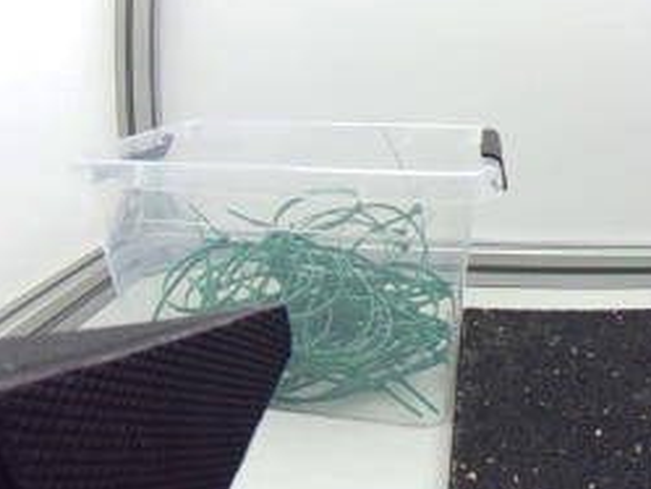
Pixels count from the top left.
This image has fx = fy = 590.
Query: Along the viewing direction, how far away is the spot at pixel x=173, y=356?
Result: Around 0.082 m
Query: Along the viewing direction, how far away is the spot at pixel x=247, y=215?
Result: Around 0.346 m
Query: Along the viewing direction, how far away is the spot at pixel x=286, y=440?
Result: Around 0.372 m
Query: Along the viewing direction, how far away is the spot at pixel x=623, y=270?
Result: Around 0.558 m
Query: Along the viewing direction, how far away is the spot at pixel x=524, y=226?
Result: Around 0.611 m
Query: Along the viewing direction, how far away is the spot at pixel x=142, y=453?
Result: Around 0.076 m
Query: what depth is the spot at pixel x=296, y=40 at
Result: Around 0.608 m
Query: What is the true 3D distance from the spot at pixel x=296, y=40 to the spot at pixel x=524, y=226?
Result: Around 0.317 m
